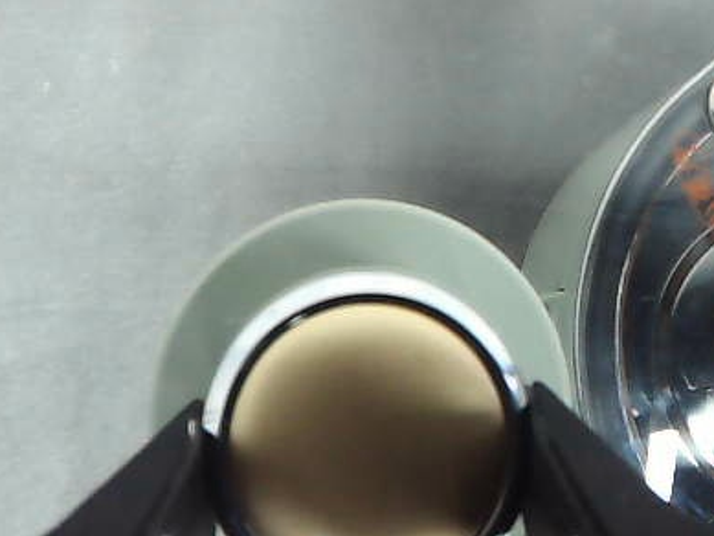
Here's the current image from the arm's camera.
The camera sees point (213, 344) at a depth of 131 mm.
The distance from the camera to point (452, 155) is 420 mm.
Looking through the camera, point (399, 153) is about 422 mm away.
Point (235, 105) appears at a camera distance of 432 mm.
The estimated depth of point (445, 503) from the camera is 112 mm.
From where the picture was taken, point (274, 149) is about 427 mm away.
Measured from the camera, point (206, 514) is 106 mm away.
